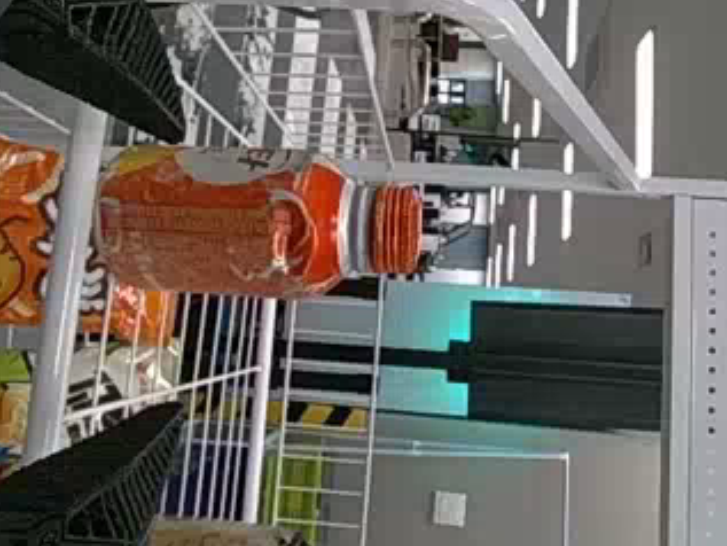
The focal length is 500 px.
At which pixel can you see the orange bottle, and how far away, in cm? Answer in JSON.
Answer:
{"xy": [225, 223], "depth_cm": 19.2}

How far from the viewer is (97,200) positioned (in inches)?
7.83

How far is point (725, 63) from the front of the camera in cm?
288.4

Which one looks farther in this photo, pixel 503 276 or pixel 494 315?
pixel 503 276

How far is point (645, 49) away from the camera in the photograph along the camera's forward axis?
393.6cm

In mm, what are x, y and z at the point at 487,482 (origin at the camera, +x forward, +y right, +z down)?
(1945, 493, 832)

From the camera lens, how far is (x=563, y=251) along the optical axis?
19.000 ft

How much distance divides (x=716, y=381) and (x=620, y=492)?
182.3 cm

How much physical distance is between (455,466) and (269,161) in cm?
200.0

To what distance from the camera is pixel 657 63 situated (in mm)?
3817

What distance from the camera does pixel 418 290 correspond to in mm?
2105

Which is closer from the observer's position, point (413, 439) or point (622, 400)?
point (622, 400)

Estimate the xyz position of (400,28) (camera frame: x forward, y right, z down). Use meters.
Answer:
(7.248, 0.547, -3.599)

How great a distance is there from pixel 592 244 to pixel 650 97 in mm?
1526

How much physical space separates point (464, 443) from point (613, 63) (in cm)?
444.5

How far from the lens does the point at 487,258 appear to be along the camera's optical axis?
8244mm

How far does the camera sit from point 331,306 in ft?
6.933

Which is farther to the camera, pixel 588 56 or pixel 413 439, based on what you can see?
pixel 588 56
